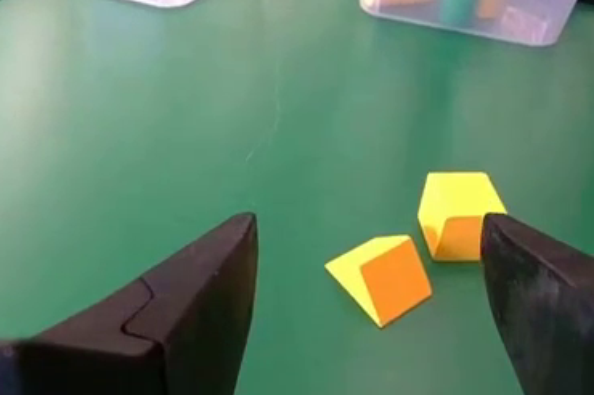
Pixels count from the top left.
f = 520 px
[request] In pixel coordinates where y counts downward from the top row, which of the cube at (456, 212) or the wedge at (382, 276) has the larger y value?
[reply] the wedge
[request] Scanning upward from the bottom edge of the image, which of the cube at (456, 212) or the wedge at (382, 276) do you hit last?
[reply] the cube
